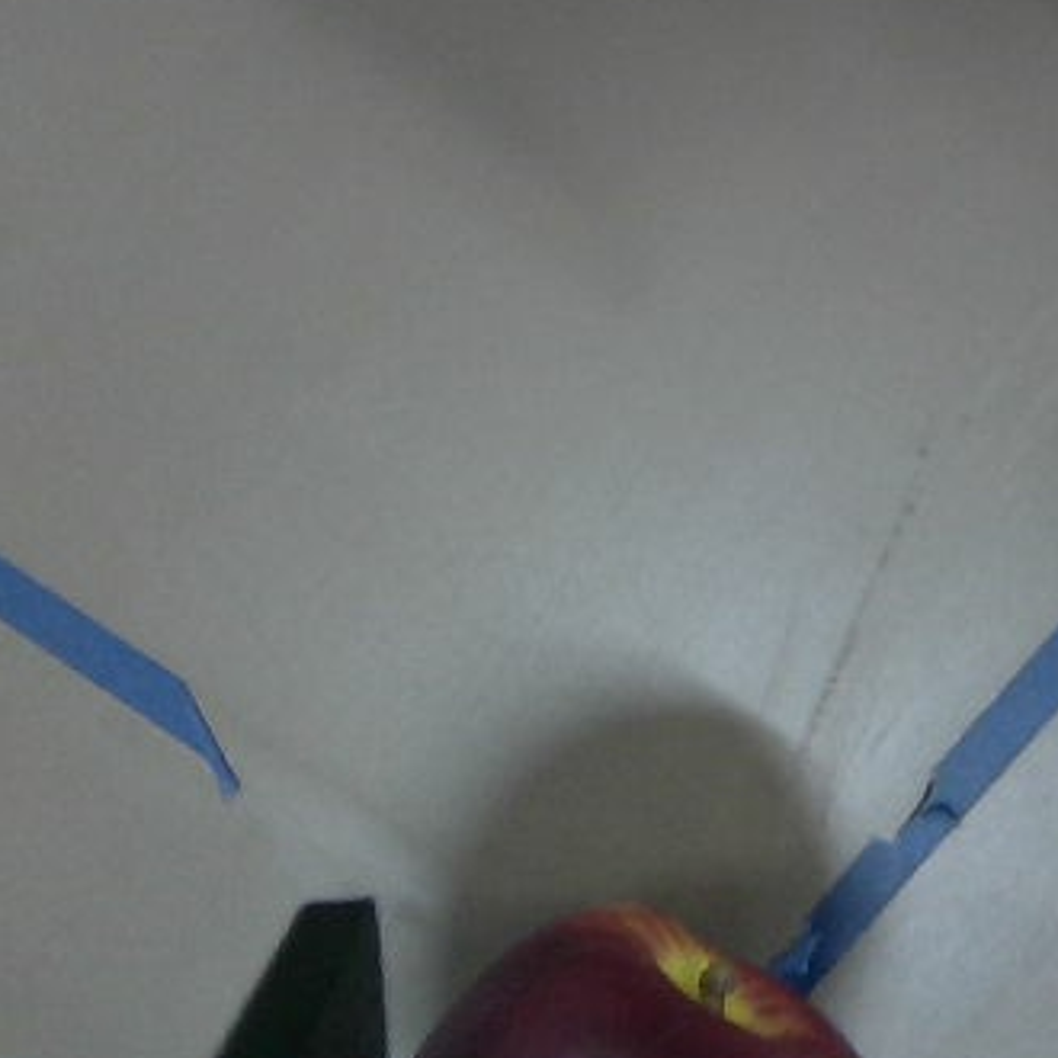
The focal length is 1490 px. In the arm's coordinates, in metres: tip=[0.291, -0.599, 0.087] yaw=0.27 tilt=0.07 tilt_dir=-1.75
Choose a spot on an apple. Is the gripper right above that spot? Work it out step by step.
Apple: pixel (613, 1037)
Where the gripper would land: (803, 633)
Offset right in the image ≈ -0.030 m
Offset up in the image ≈ -0.047 m
Image right, in the arm's axes = (cos(yaw), sin(yaw)) = (cos(0.27), sin(0.27)) = (0.964, 0.267)
Image up, in the arm's axes = (-sin(yaw), cos(yaw)) = (-0.267, 0.964)
Move = offset right × image right + offset up × image up = -0.030 × (0.964, 0.267) + (-0.047) × (-0.267, 0.964) = (-0.016, -0.053) m
Target = tip + move = (0.291, -0.599) + (-0.016, -0.053) = (0.275, -0.652) m
Distance to move = √((-0.016)² + (-0.053)²) = 0.055 m
Lined up (within 0.02 m)? 0.055 ≥ 0.02, so no
